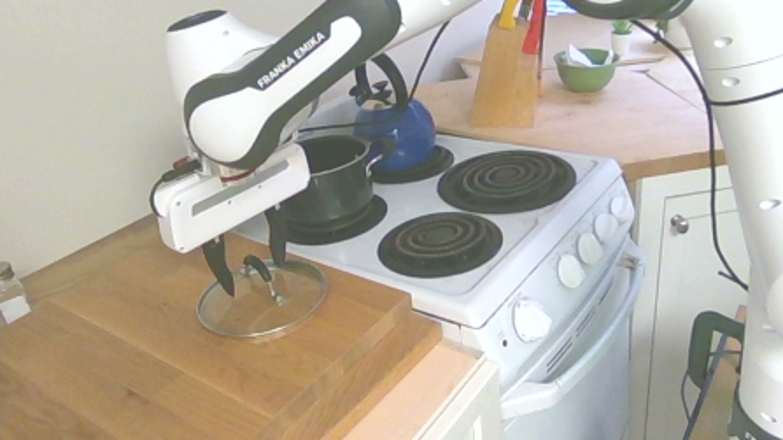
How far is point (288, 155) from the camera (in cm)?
88.7
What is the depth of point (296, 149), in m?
0.89
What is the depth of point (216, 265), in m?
0.86
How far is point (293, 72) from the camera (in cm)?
64.0
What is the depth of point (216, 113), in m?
0.66
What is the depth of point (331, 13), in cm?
61.6
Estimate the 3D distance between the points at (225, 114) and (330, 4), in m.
0.15
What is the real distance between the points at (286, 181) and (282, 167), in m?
0.02
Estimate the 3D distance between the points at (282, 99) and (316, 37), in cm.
6.9
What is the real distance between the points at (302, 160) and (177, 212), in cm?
17.5
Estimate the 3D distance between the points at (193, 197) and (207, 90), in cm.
18.2
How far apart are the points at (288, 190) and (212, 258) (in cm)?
12.5
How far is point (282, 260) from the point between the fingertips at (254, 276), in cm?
4.1
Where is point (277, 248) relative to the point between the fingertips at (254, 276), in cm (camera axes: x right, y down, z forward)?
2.8, -3.6, 0.8
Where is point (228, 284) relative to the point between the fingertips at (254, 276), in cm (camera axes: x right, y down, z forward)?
-2.2, 0.4, -4.3
